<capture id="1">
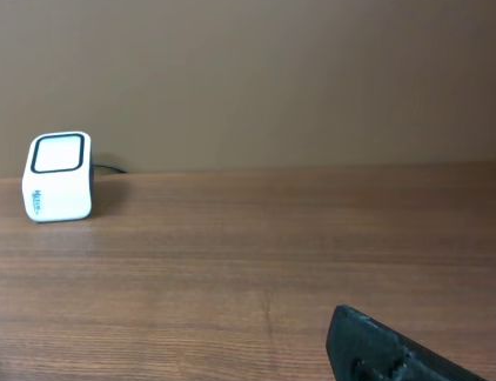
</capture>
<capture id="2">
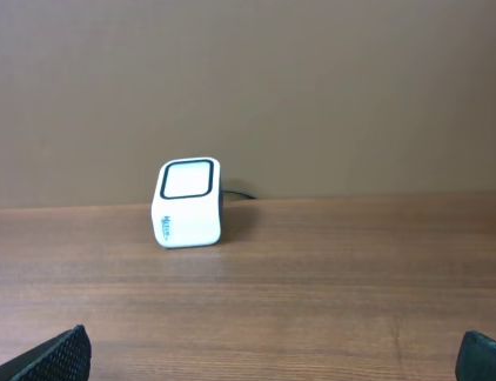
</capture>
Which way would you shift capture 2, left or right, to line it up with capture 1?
left
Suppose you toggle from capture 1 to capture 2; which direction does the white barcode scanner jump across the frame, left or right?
right
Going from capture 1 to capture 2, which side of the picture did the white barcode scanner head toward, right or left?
right
